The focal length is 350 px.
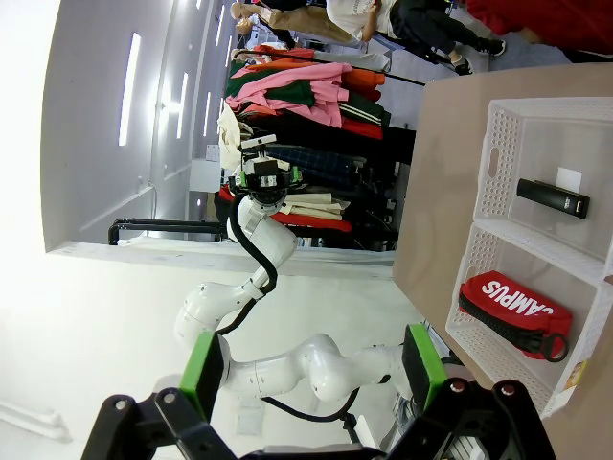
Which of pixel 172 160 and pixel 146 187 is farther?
pixel 172 160

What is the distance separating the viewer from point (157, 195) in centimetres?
414.5

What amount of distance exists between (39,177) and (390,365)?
2012mm

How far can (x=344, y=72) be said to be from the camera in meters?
1.76

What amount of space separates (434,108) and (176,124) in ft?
15.22

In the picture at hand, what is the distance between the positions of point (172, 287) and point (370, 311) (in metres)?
1.20

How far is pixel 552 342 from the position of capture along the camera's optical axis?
0.36 m

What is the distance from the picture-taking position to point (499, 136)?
0.51 metres

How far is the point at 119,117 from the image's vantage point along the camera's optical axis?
269.2 centimetres

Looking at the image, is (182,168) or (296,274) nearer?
(296,274)

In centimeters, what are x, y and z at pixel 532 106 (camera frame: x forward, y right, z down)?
(42.6, 34.1, -19.4)

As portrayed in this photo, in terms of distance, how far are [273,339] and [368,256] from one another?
888mm

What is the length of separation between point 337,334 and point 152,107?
10.713 feet

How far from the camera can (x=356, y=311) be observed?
210.6 centimetres

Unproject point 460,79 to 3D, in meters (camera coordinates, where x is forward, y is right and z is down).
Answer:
(0.702, 0.355, -0.362)

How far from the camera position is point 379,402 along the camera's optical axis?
7.802 ft

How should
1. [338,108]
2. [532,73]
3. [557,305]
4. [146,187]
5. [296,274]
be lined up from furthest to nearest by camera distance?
[146,187] > [296,274] > [338,108] > [532,73] > [557,305]

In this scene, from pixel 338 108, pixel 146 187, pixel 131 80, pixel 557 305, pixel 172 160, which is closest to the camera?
pixel 557 305

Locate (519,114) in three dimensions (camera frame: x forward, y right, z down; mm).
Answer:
(493, 362, -205)

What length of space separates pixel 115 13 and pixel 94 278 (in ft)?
7.00

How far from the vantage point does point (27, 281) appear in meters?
1.62

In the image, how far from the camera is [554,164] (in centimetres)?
44.1

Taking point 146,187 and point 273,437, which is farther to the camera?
point 146,187
